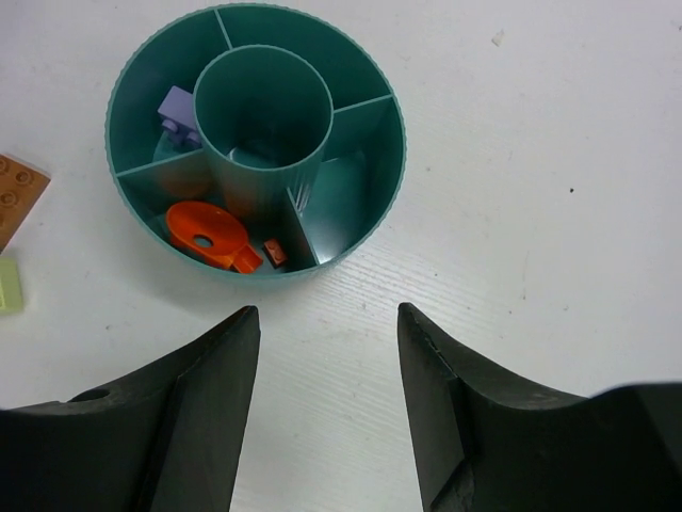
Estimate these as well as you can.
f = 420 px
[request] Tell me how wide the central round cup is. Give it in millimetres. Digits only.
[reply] 62
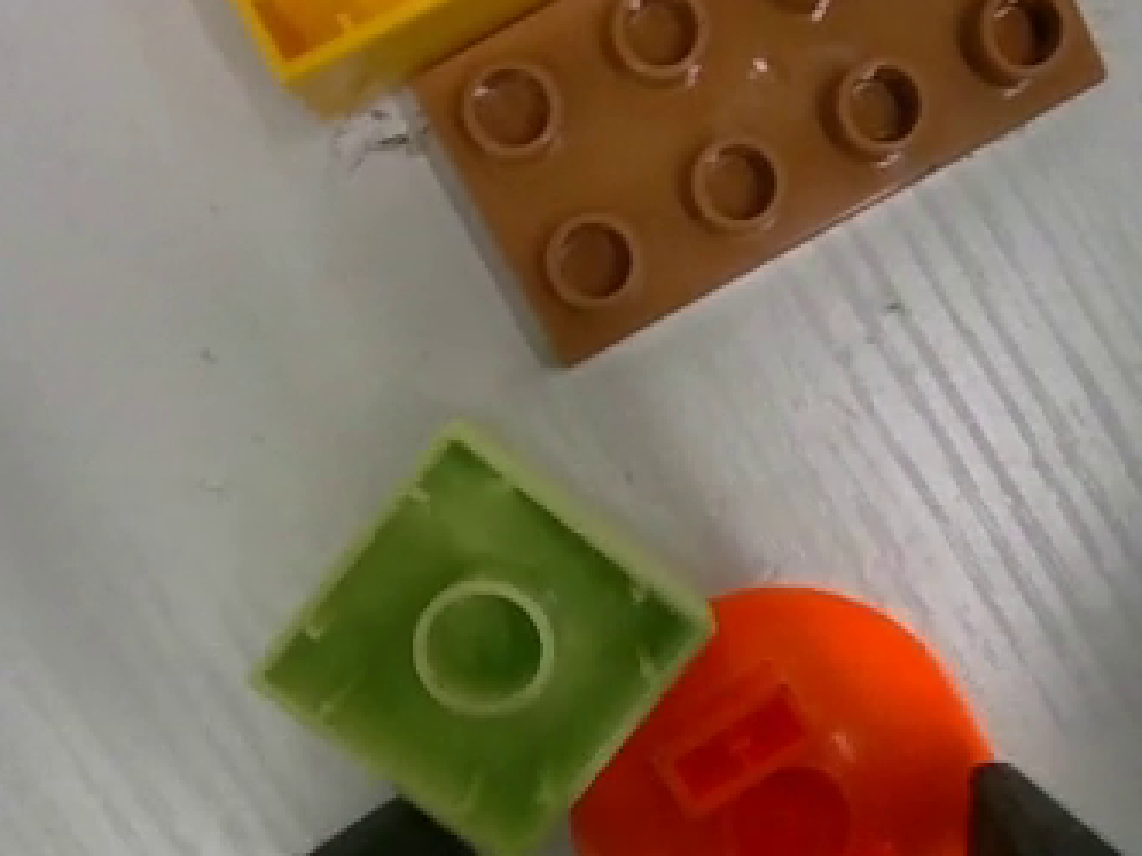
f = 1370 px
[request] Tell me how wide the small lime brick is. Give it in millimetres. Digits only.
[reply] 31
